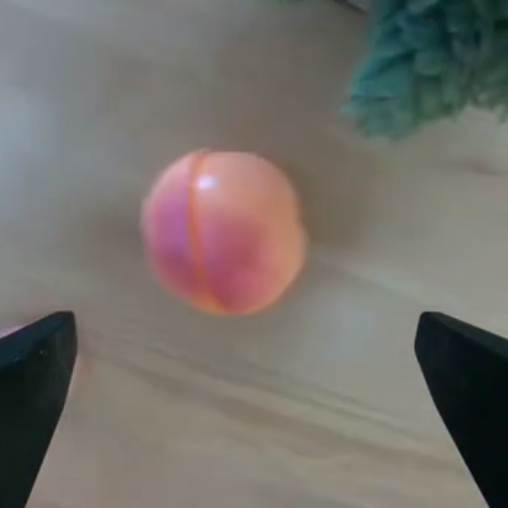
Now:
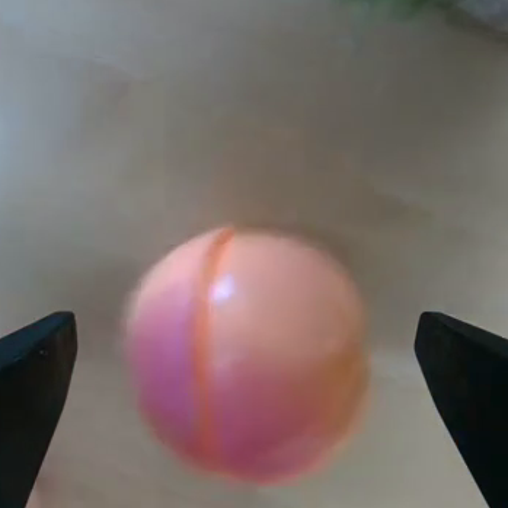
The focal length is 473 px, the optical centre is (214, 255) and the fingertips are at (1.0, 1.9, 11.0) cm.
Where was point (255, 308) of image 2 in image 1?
[227, 192]
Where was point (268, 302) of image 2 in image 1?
[237, 186]
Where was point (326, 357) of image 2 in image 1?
[275, 219]
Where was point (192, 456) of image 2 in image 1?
[191, 289]
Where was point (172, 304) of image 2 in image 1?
[173, 192]
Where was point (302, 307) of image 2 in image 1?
[259, 190]
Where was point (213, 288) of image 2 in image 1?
[198, 180]
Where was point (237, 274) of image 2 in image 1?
[214, 173]
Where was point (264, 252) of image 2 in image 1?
[232, 161]
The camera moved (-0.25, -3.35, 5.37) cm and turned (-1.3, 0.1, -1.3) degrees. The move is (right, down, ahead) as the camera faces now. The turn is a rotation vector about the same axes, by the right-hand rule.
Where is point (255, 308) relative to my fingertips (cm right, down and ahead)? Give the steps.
Match in image 1: (227, 192)
Lens distortion: small
With the camera's turn undone = (227, 192) rotated by (1.3, -0.1, 1.3) degrees = (228, 181)
Shift in y = 181 − 308 = -127 px
Pixels from centre = 181 − 255 = -74 px
Depth = (focal length × move down − pixels from centre × move ahead) ÷ shift = (473 × (-3.35) − (-74) × 5.37) ÷ (-127) = (-1584.55 − (-397.38)) ÷ (-127) = -1187.17 ÷ (-127) = 9.3 cm
Right of the camera = (x − centre x) × depth ÷ focal length = (255 − 214) × 9.3 ÷ 473 = 0.8 cm
Down from the camera = (y − centre y) × depth ÷ focal length = (308 − 255) × 9.3 ÷ 473 = 1.0 cm
From the fingertips = (right, down, depth) − fingertips = (0.8, 1.0, 9.3) − (1.0, 1.9, 11.0) = (-0.2, -0.9, -1.7) cm
Would closing now pinch that exact spot? maybe
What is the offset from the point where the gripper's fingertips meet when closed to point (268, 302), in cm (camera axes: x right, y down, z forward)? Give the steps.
Match in image 1: (237, 186)
Lens distortion: small
With the camera's turn undone = (237, 186) rotated by (1.3, -0.1, 1.3) degrees = (238, 176)
Shift in y = 176 − 302 = -126 px
Pixels from centre = 176 − 255 = -79 px
Depth = (focal length × move down − pixels from centre × move ahead) ÷ shift = (473 × (-3.35) − (-79) × 5.37) ÷ (-126) = (-1584.55 − (-424.23)) ÷ (-126) = -1160.32 ÷ (-126) = 9.2 cm
Right of the camera = (x − centre x) × depth ÷ focal length = (268 − 214) × 9.2 ÷ 473 = 1.1 cm
Down from the camera = (y − centre y) × depth ÷ focal length = (302 − 255) × 9.2 ÷ 473 = 0.9 cm
From the fingertips = (right, down, depth) − fingertips = (1.1, 0.9, 9.2) − (1.0, 1.9, 11.0) = (0.1, -1.0, -1.8) cm
Would closing now pinch that exact spot? maybe
